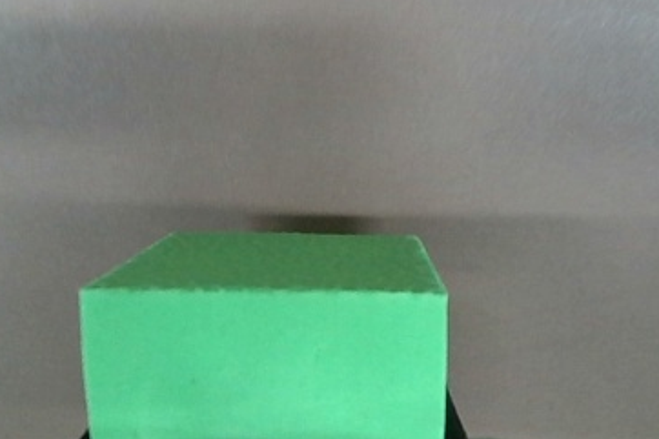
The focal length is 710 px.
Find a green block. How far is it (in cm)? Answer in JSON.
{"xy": [266, 368], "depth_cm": 11.0}
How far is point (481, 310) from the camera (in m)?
0.195
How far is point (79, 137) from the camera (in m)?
0.198
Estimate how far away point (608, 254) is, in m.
0.189
